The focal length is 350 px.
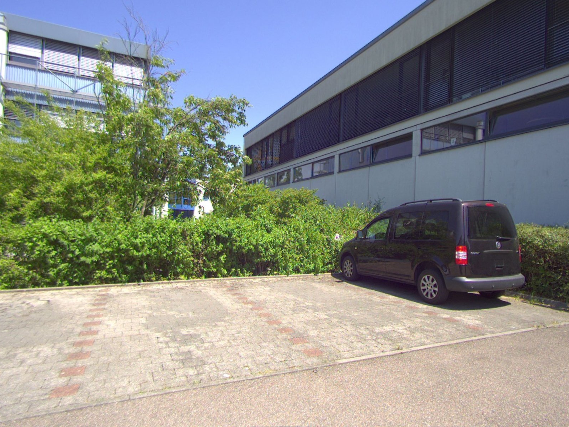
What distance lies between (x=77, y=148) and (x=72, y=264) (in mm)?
2531

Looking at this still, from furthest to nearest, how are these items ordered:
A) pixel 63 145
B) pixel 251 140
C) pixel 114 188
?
pixel 251 140 → pixel 114 188 → pixel 63 145

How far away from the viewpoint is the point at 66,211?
7.87 meters

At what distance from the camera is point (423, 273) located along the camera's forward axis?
639 cm

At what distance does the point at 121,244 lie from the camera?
746 centimetres

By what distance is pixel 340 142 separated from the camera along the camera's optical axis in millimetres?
18091

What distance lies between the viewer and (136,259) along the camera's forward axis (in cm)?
799

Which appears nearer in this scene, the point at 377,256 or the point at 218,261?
the point at 377,256

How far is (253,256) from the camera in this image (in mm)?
8808

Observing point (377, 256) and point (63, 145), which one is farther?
point (63, 145)

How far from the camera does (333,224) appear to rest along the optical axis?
1178 cm

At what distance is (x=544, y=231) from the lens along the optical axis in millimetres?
6806

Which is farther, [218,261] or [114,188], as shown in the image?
[114,188]

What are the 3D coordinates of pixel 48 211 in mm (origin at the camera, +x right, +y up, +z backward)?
(-5623, 55, -8421)

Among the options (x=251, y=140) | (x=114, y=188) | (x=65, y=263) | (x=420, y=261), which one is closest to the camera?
(x=420, y=261)

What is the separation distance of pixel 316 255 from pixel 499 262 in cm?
465

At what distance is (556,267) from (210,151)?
9.28m

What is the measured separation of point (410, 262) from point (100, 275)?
6.54m

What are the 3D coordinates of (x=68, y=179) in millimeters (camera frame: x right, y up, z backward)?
(-4565, 695, -7458)

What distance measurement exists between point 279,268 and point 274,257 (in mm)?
406

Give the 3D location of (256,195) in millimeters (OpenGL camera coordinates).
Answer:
(-1787, 1087, -22175)

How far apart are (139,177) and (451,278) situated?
8839 millimetres

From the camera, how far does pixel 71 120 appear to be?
821cm
